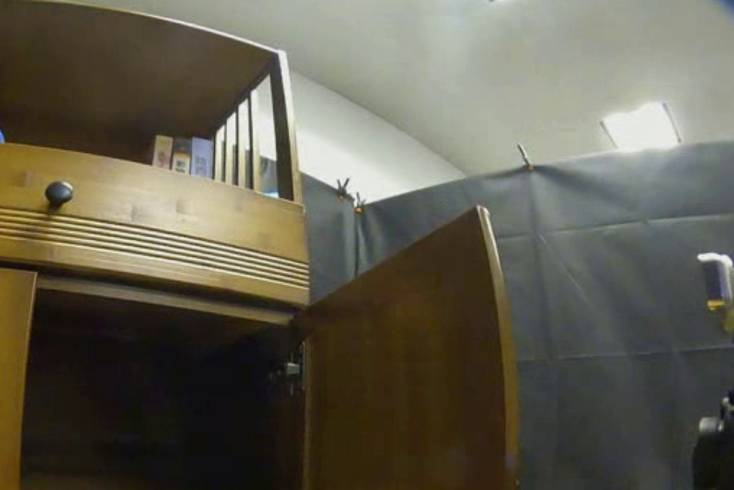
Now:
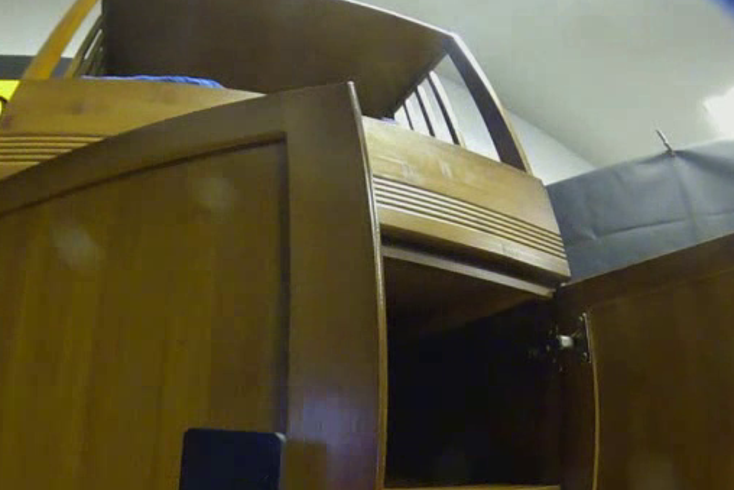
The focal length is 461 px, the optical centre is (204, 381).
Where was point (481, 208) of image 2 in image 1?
[216, 244]
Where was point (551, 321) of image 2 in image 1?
[289, 347]
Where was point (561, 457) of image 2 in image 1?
[293, 473]
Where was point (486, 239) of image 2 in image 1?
[209, 274]
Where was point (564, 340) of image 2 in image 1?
[290, 366]
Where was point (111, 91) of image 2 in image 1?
out of view
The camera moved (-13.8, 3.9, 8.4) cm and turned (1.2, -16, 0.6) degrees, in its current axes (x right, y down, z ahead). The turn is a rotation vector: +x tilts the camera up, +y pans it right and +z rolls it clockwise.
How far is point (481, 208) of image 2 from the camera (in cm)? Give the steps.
Same point in image 1: (216, 244)
Lens distortion: too large to triangulate
Estimated depth ≈ 36.9 cm
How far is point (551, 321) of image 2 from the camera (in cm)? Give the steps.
Same point in image 1: (289, 347)
Lens distortion: too large to triangulate
Estimated depth ≈ 39.0 cm
